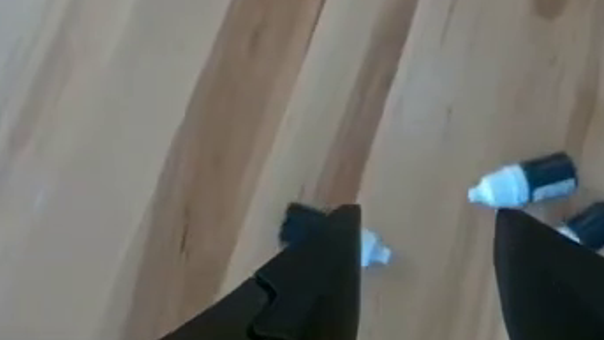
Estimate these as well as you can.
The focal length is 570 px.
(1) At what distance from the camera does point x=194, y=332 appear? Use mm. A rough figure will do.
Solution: around 64 mm
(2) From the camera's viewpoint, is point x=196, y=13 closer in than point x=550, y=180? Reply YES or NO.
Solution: NO
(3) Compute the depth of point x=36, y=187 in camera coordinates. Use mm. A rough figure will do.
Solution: around 276 mm
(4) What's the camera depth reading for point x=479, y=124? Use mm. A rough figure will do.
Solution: around 269 mm
